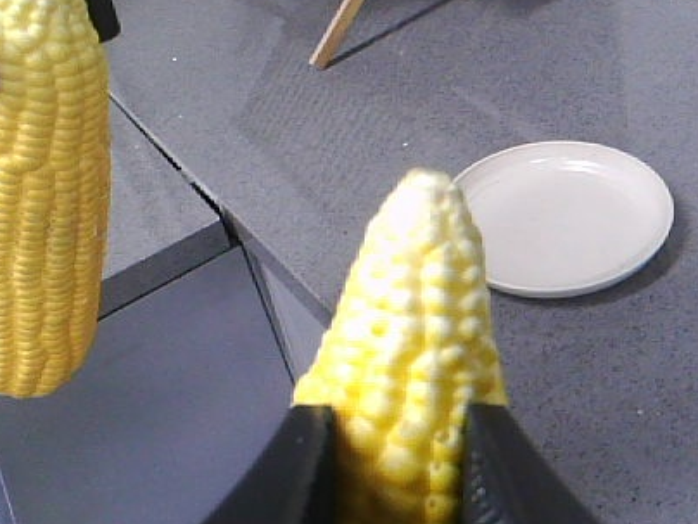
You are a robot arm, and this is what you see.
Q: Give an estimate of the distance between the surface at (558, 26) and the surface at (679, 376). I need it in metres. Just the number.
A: 0.553
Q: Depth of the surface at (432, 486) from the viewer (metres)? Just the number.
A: 0.092
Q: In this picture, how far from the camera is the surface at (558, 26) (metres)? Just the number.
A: 1.022
